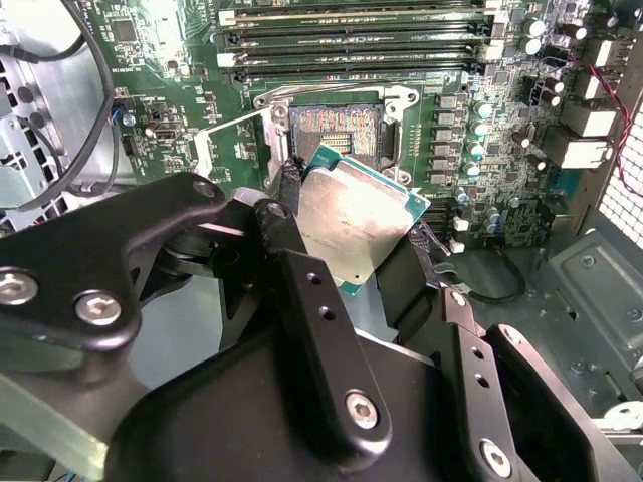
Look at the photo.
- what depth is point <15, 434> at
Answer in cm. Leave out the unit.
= 6.0
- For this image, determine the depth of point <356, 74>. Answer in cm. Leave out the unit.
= 23.8
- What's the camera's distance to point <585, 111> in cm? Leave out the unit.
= 22.8
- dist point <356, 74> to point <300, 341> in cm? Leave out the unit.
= 20.4
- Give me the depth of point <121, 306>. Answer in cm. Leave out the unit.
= 6.6
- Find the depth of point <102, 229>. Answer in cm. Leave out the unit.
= 8.0
